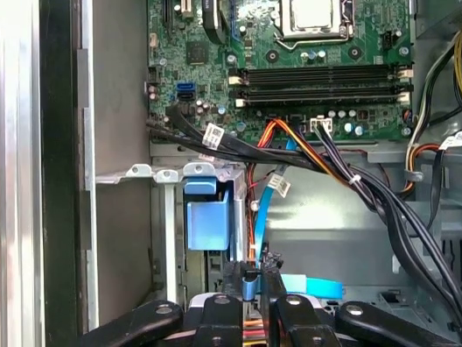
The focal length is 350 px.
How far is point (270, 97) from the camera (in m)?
0.314
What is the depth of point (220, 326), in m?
0.095
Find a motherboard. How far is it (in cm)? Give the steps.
Location: (277, 22)
Edge pixels: (149, 34), (409, 34)
Apparent size = 409 - 149 = 260 px
Actual size ≈ 24.3 cm
Distance = focal length * actual size / apparent size = 350 * 24.3 / 260 = 32.7 cm
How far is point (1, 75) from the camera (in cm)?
37.2
